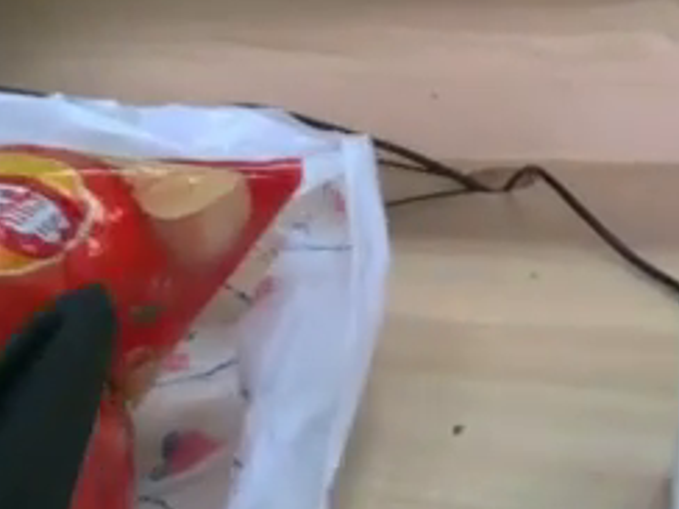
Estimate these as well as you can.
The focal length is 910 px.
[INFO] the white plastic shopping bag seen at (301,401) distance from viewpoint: 29.7 cm
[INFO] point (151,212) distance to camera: 30.3 cm
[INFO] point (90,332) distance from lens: 11.7 cm
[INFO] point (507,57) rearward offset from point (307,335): 25.4 cm
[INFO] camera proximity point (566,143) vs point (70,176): Point (70,176)
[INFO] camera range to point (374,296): 33.1 cm
